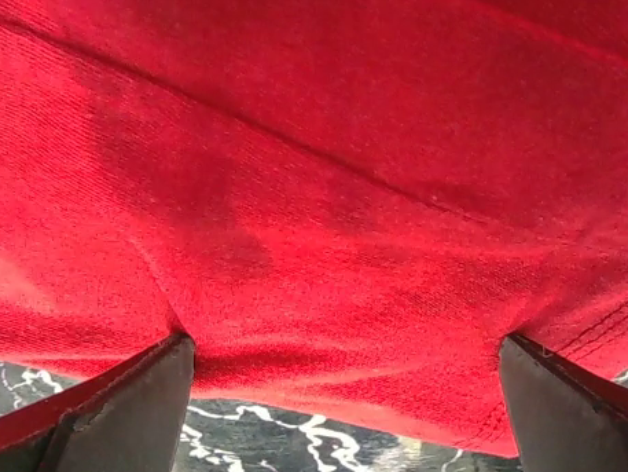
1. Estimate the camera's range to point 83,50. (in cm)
9.2 centimeters
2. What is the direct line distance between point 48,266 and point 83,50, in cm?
5.7 centimeters
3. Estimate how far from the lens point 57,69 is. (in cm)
9.5 centimeters
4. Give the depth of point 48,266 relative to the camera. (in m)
0.128 meters
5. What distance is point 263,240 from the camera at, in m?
0.117 meters
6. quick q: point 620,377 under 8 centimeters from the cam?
no
